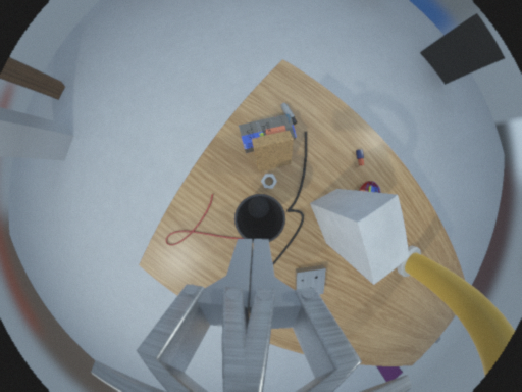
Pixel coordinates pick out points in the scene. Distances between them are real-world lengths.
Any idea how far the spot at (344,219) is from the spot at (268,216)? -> 14 centimeters
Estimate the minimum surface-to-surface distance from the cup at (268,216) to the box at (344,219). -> 7 centimeters
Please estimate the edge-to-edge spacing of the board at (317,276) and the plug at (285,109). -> 29 centimeters
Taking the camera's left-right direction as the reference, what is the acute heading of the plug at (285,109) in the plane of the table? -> 61 degrees
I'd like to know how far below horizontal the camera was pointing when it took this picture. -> 85 degrees
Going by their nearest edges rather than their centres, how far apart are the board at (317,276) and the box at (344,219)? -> 5 centimeters
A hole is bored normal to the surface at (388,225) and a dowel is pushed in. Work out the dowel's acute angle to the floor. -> 90 degrees
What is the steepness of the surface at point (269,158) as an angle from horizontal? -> 61 degrees
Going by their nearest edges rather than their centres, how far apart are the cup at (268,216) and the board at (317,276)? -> 13 centimeters
